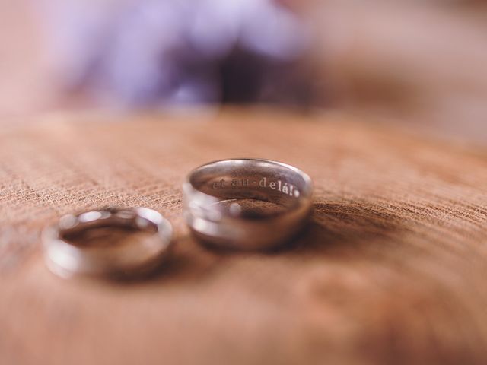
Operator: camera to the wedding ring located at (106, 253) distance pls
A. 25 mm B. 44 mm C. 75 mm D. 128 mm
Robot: D. 128 mm
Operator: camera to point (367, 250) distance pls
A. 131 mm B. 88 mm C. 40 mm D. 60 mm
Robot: A. 131 mm
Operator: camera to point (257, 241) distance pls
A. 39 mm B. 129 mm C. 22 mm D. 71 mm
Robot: B. 129 mm
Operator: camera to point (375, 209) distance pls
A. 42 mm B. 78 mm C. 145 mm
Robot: C. 145 mm
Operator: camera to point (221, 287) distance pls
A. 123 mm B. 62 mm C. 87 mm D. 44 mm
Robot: A. 123 mm
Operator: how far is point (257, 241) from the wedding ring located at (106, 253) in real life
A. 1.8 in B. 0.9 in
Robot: B. 0.9 in
